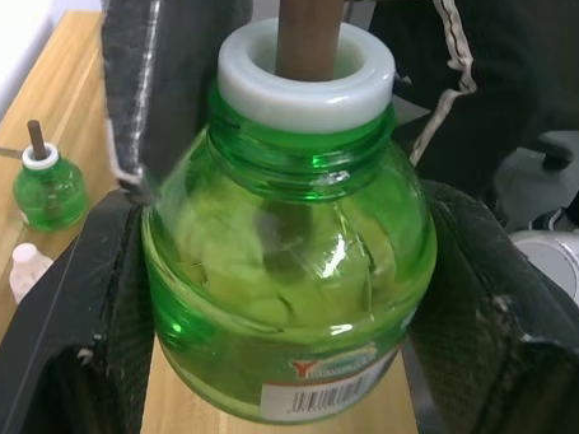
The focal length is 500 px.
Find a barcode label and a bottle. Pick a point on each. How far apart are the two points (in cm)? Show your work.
Barcode label: at (284, 402), depth ≈ 7.2 cm
Bottle: at (289, 232), depth ≈ 6.6 cm
Difference across the image ≈ 2.6 cm
Depth difference = 7.2 − 6.6 = 0.6 cm
Distance = √(difference across the image² + depth difference²) = √(2.6² + 0.6²) = 2.7 cm
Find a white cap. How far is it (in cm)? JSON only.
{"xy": [306, 107], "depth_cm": 5.7}
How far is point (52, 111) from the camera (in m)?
0.426
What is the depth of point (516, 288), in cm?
6.3
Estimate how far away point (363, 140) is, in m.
0.062
